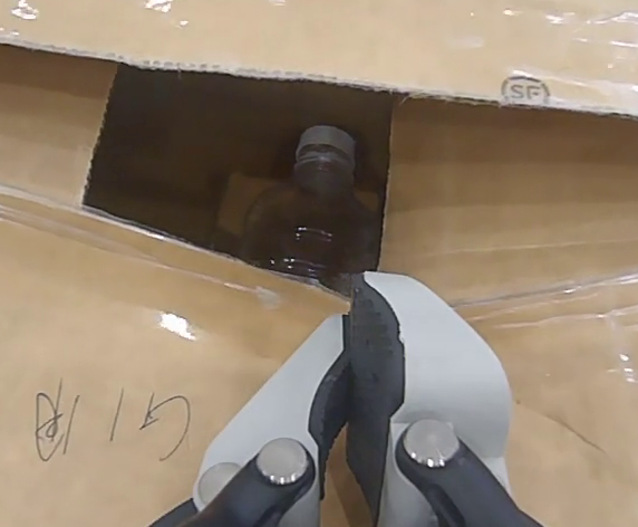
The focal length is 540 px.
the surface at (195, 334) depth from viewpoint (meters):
0.145
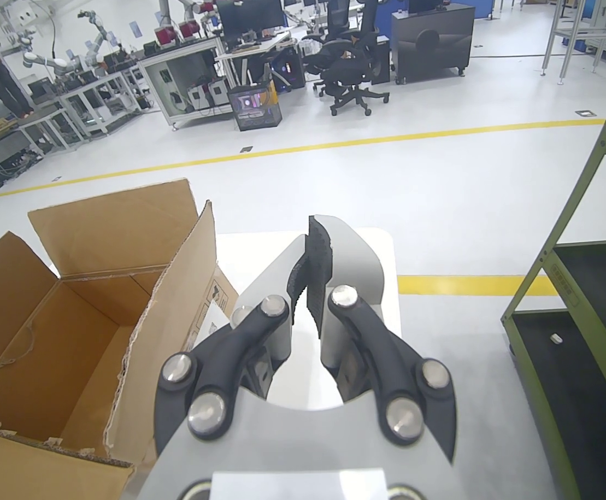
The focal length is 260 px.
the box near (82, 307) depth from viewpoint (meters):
0.480
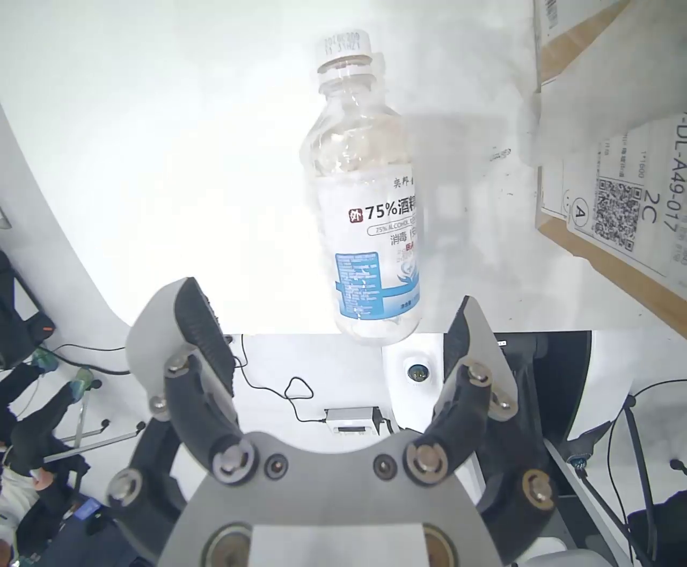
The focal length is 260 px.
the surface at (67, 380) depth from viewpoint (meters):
1.623
